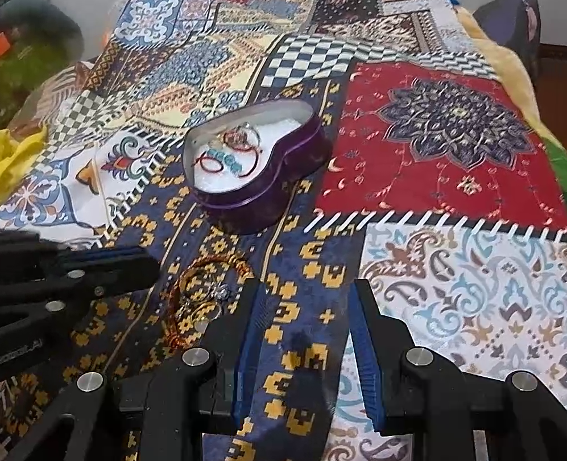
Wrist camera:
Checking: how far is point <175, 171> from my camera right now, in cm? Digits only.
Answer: 27.5
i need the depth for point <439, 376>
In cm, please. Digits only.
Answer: 6.8
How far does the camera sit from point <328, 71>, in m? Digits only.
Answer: 0.297
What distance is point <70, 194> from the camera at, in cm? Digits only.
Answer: 25.9
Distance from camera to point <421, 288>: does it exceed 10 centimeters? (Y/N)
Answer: Y
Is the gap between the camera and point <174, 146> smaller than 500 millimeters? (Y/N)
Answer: Y
